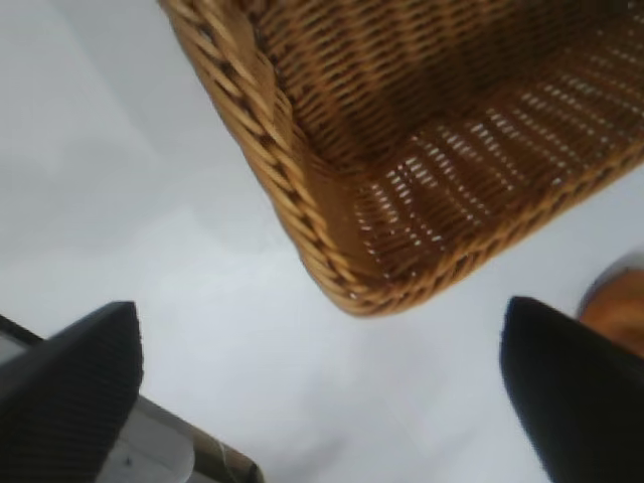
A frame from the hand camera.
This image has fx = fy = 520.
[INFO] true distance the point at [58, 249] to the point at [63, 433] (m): 0.19
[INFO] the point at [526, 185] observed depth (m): 0.23
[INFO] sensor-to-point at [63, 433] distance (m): 0.09
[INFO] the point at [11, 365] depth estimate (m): 0.09
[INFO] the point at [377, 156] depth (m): 0.27
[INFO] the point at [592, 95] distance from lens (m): 0.26
